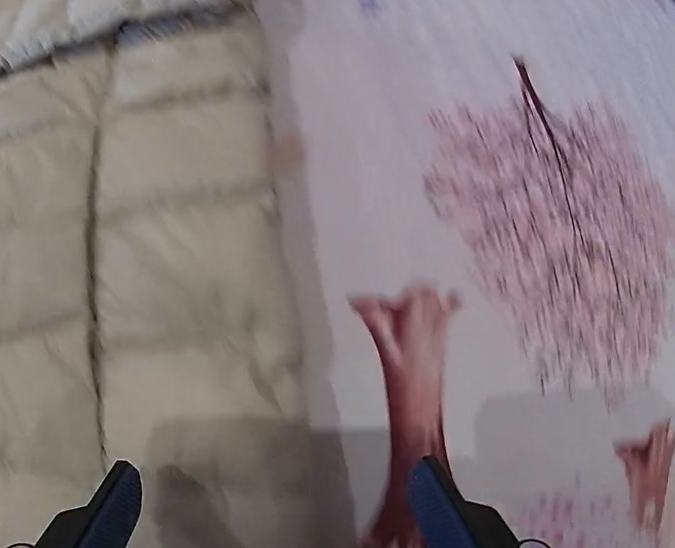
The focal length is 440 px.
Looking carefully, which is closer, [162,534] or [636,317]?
[162,534]

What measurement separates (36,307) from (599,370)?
10.99 inches

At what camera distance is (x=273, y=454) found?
6.24 inches

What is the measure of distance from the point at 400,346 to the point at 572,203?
123 mm

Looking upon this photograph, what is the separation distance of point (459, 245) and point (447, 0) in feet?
0.561

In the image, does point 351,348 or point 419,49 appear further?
point 419,49

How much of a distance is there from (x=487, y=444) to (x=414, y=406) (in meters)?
0.040

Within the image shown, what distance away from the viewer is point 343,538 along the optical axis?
6.42 inches

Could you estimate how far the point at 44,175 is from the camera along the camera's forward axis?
7.91 inches

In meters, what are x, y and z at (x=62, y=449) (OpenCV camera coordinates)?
(-0.123, 0.076, 0.159)

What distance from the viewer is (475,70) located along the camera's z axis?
0.233 metres

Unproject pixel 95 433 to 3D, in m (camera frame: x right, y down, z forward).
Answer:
(-0.105, 0.067, 0.162)

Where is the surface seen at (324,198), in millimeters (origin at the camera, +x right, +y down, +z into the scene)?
(-6, -36, 209)

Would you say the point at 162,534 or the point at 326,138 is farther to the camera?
the point at 326,138

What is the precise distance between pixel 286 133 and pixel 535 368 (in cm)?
16.5

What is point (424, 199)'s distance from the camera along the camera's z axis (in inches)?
8.40

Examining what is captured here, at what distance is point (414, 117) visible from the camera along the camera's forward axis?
0.740 ft

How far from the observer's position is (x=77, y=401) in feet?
0.543

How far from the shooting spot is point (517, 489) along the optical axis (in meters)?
0.175

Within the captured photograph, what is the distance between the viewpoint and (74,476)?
0.156m

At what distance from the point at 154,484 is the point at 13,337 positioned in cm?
10.7
